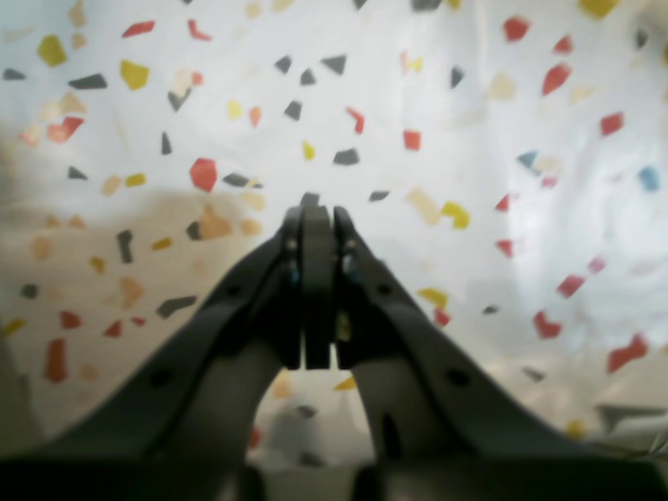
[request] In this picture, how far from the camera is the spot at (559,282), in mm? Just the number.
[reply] 156
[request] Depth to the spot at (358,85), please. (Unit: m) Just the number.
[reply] 0.151
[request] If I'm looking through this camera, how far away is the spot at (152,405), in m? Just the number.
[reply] 0.057
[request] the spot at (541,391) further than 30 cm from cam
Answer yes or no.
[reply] no
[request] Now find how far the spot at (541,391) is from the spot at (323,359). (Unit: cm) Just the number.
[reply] 10.7
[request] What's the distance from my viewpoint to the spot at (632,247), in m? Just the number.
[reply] 0.153
